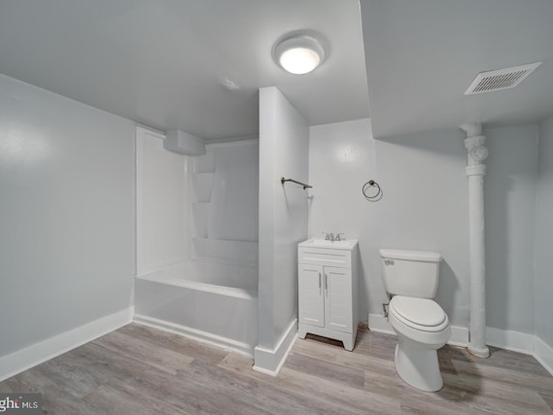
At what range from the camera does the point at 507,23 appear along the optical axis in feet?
2.58

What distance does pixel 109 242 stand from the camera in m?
2.27

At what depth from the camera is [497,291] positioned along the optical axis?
1.82 m

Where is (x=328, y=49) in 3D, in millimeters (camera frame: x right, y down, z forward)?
(309, -912, 1238)

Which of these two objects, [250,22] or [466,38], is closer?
[466,38]

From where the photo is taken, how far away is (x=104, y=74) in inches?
63.1

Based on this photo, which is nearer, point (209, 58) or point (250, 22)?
point (250, 22)

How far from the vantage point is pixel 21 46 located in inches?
52.7

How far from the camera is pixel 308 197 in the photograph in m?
2.45

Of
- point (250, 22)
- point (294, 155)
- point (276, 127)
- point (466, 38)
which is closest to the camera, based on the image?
point (466, 38)

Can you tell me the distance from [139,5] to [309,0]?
771 mm

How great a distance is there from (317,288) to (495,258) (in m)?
1.58

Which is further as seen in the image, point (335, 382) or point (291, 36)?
point (335, 382)

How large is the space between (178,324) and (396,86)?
8.69ft

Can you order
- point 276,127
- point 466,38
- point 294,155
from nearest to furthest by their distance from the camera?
point 466,38 < point 276,127 < point 294,155

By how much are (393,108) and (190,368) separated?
96.8 inches

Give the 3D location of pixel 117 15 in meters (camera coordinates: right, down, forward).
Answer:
(-0.76, -0.92, 1.08)

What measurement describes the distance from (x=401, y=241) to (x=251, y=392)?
5.84 feet

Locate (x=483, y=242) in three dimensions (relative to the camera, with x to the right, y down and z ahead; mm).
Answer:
(1749, 294, 1748)

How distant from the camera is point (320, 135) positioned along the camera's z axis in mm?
2420

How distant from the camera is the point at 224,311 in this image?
192 cm

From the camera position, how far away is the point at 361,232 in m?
2.24

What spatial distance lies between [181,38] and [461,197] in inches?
96.8
